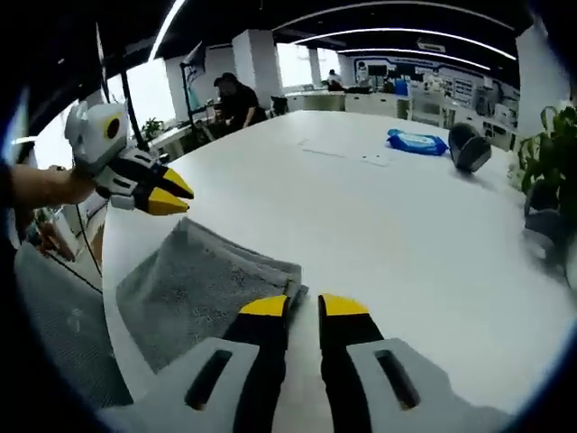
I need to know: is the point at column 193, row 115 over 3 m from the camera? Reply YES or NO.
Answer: NO
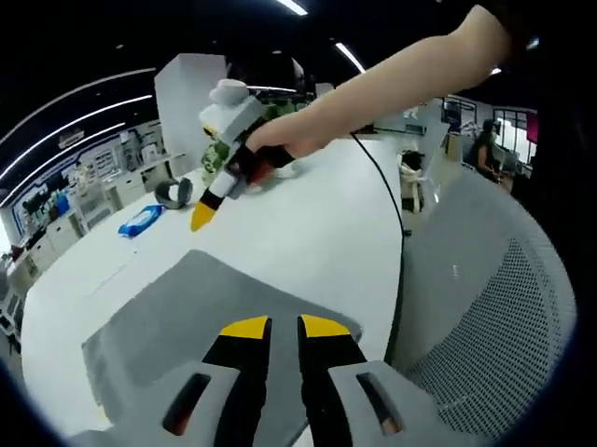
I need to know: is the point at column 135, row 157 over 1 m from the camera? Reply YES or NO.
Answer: YES
